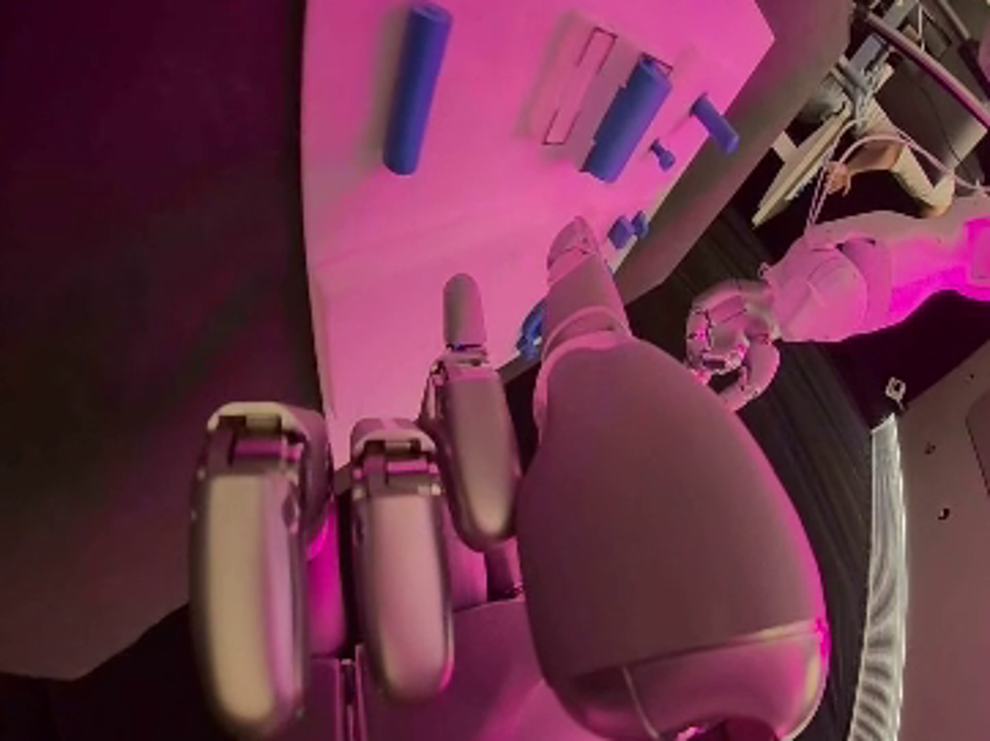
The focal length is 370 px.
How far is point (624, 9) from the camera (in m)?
0.147
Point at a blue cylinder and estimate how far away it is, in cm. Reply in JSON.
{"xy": [427, 25], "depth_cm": 8.8}
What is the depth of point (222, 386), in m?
0.145
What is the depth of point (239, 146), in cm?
8.6
